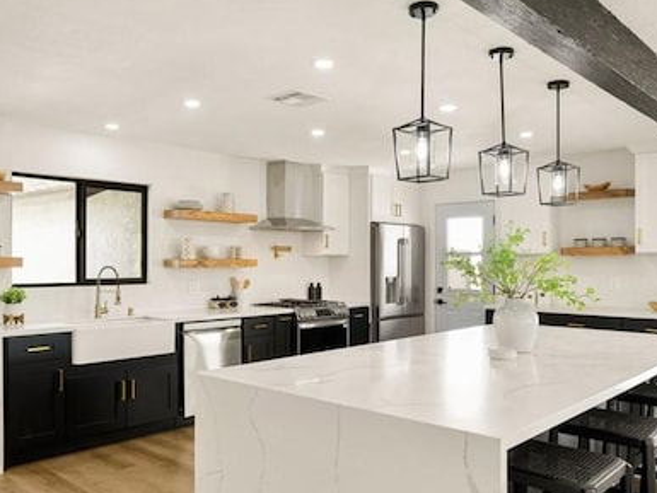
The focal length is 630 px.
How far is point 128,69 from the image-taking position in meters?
3.45

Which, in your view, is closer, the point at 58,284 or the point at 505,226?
the point at 58,284

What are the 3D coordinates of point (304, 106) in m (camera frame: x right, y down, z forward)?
(-0.17, -0.95, 4.29)

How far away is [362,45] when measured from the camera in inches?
121

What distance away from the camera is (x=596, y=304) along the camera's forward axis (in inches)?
246

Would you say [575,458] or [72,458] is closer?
[575,458]

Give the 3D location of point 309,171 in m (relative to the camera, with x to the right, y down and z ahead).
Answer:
(-0.21, -0.81, 6.78)

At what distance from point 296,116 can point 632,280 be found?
148 inches

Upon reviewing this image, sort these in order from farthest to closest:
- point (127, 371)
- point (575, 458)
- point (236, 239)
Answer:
1. point (236, 239)
2. point (127, 371)
3. point (575, 458)

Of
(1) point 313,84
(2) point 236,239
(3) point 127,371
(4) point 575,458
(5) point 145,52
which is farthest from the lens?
(2) point 236,239

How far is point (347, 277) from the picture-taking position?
7234 millimetres

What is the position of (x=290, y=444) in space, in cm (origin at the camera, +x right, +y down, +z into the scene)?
(-13, 69, 217)

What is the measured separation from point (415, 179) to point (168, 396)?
3105 millimetres

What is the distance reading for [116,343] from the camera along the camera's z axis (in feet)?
15.1

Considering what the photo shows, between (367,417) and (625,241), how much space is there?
4962 millimetres

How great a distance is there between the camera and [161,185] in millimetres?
5666

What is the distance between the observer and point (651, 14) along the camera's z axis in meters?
2.74

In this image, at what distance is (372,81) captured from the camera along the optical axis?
3679 mm

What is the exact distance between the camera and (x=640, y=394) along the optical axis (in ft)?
10.3

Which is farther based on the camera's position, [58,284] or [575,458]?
[58,284]

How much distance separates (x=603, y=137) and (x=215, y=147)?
341 centimetres

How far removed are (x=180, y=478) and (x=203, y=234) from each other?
2663 millimetres

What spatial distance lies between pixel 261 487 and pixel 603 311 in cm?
451
